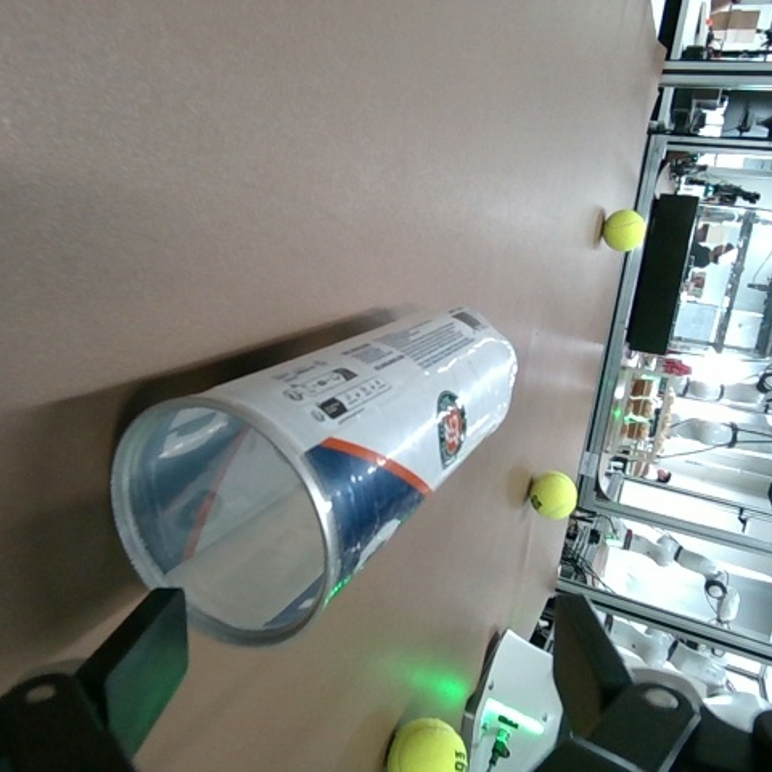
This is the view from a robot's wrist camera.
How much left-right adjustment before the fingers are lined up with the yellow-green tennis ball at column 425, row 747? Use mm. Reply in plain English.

Laterally, the yellow-green tennis ball at column 425, row 747 lies away from the gripper tips by 22 millimetres to the right.

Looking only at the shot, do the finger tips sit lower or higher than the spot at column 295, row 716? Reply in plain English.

In the shot, the finger tips appear higher than the spot at column 295, row 716.

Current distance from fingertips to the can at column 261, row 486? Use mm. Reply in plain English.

Right now, the can at column 261, row 486 is 96 millimetres from the gripper tips.

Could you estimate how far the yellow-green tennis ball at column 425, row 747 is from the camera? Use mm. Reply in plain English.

Relative to the camera, the yellow-green tennis ball at column 425, row 747 sits at a depth of 505 millimetres.

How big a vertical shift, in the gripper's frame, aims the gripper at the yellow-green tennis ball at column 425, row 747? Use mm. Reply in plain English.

Looking through the wrist camera, the vertical separation between the gripper's forward line and the yellow-green tennis ball at column 425, row 747 is 255 millimetres down.

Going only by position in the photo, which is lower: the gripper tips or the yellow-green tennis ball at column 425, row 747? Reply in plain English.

In the photo, the yellow-green tennis ball at column 425, row 747 appears lower than the gripper tips.

